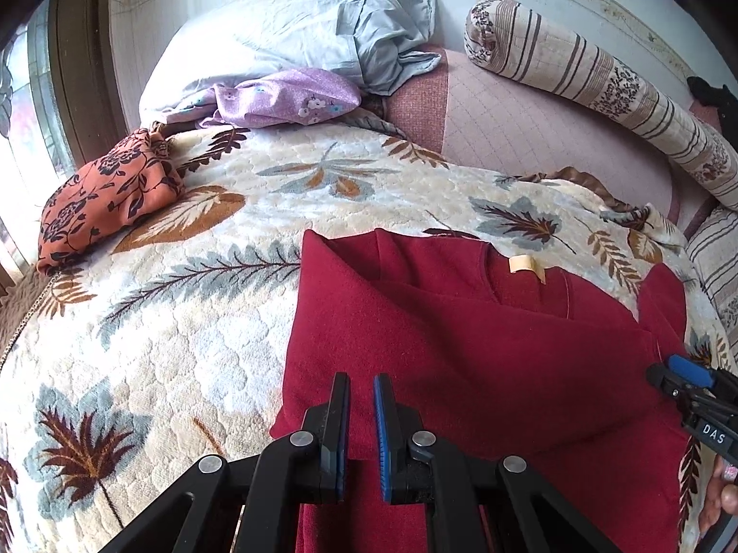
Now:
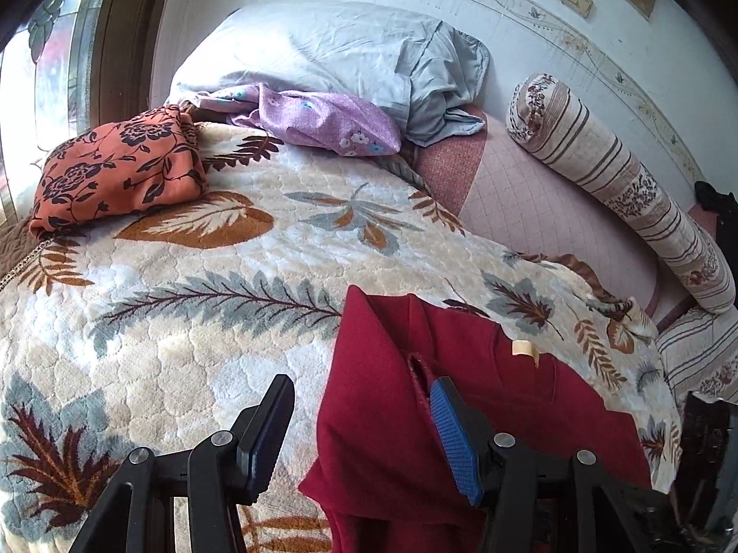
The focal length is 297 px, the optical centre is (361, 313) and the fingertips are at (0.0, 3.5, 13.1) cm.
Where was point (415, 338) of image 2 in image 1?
[387, 269]
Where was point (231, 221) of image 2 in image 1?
[206, 210]
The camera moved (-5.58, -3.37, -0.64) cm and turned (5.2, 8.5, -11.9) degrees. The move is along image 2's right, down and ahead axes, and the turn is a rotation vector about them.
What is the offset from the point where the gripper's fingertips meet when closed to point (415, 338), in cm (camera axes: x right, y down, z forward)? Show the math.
In image 1: (387, 269)
Lens distortion: small
With the camera's turn undone = (387, 269) rotated by (-5.2, -8.5, 11.9) degrees = (349, 298)
Disparity in x = 349 − 415 = -66 px
Pixels from centre = 349 − 361 = -12 px
Depth = (focal length × move right − pixels from centre × move ahead) ÷ disparity = (297 × (-5.58) − (-12) × (-0.64)) ÷ (-66) = (-1657.26 − 7.68) ÷ (-66) = -1664.94 ÷ (-66) = 25.2 cm
Right of the camera = (x − centre x) × depth ÷ focal length = (415 − 361) × 25.2 ÷ 297 = 4.6 cm
Down from the camera = (y − centre y) × depth ÷ focal length = (338 − 313) × 25.2 ÷ 297 = 2.1 cm
Offset = (right, down, depth) − fingertips = (4.6, 2.1, 25.2) − (0.0, 3.5, 13.1) = (4.6, -1.4, 12.1) cm
If I closed now, would that point be between the fingertips? no
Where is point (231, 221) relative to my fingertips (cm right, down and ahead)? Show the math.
In image 1: (206, 210)
Lens distortion: too large to triangulate
Estimated depth ≈ 28.3 cm
Right of the camera ≈ -13.8 cm
Down from the camera ≈ -9.8 cm
Offset = (right, down, depth) − fingertips = (-13.8, -9.8, 28.3) − (0.0, 3.5, 13.1) = (-13.8, -13.3, 15.2) cm
If I closed now, would that point be between the fingertips? no
